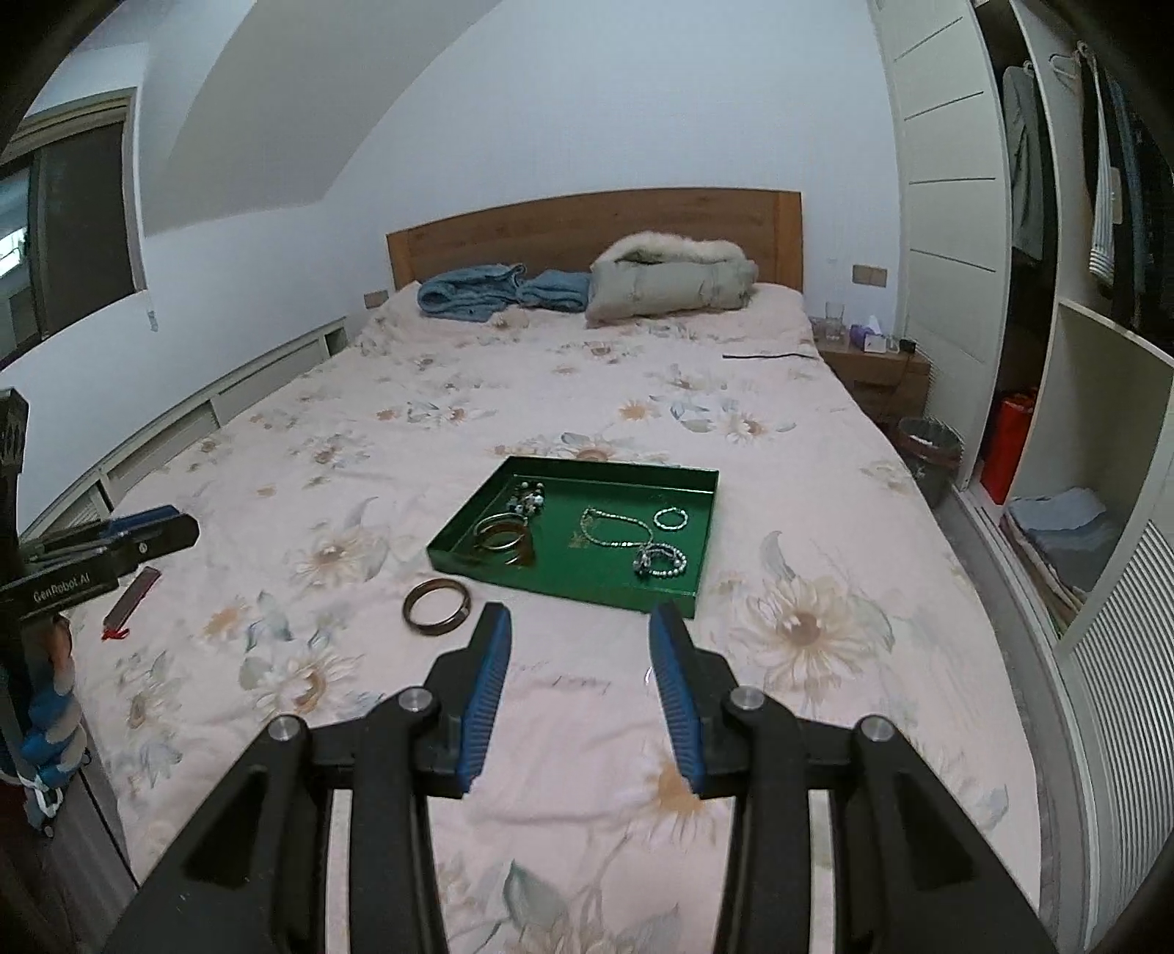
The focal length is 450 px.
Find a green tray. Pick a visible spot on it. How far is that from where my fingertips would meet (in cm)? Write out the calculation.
Where the fingertips would meet: pixel (584, 618), depth ≈ 12.9 cm
Green tray: pixel (580, 481), depth ≈ 62.4 cm
Forward = object depth − fingertip depth = 62.4 − 12.9 = 49.5 cm
Right of the fingertips ≈ -0.1 cm
Down from the fingertips ≈ -5.4 cm
Total distance = √(forward² + right² + down²) = √(49.5² + (-0.1)² + (-5.4)²) = 49.8 cm
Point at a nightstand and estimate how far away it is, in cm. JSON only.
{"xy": [890, 385], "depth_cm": 131.1}
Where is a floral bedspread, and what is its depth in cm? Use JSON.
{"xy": [837, 601], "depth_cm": 37.9}
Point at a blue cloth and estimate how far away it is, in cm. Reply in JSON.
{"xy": [475, 293], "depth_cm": 154.2}
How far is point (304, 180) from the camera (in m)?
1.512
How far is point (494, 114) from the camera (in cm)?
141.3
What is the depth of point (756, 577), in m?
0.424
